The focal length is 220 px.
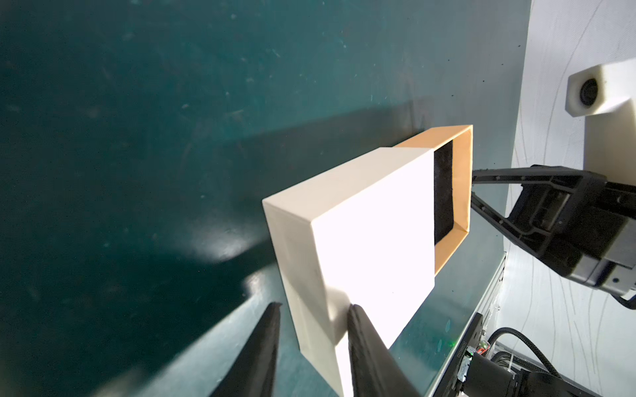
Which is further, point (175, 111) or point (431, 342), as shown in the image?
point (431, 342)

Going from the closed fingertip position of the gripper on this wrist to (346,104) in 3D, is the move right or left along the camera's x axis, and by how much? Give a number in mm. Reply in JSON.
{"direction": "right", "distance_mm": 18}

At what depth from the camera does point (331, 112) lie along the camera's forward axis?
117mm

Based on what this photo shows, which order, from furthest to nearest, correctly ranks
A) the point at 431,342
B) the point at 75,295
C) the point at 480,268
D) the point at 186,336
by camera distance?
the point at 480,268, the point at 431,342, the point at 186,336, the point at 75,295

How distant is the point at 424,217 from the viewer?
123 millimetres

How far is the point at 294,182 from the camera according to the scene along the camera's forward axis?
0.353ft

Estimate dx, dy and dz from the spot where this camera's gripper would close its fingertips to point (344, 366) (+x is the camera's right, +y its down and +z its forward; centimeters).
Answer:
(1.3, 2.0, 0.1)

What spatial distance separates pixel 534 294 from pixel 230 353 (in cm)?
73.2

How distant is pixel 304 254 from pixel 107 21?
0.09m

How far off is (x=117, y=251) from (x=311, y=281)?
6.5cm

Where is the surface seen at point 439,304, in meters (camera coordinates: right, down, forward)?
(0.156, 0.131, 0.277)

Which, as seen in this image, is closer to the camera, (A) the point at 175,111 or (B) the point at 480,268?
(A) the point at 175,111

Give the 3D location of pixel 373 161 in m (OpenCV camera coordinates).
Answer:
(0.032, -0.015, 0.120)

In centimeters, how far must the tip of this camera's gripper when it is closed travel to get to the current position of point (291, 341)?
4.1

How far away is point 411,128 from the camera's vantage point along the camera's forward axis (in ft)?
0.56

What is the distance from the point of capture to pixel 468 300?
37.0cm

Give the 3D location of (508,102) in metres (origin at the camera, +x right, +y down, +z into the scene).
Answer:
(0.310, -0.134, 0.356)

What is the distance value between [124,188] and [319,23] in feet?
0.33

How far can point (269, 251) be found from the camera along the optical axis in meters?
0.10

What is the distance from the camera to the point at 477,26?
22.8cm

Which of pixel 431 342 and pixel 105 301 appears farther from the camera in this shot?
pixel 431 342

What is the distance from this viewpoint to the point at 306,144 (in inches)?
4.30

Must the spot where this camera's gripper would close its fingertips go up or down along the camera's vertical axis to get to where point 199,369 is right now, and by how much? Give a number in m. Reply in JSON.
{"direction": "down", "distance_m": 0.018}

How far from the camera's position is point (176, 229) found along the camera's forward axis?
0.08 metres

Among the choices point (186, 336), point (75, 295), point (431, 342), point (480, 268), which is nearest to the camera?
point (75, 295)

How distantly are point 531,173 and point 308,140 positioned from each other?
0.18 meters

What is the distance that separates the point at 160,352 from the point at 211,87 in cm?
9.2
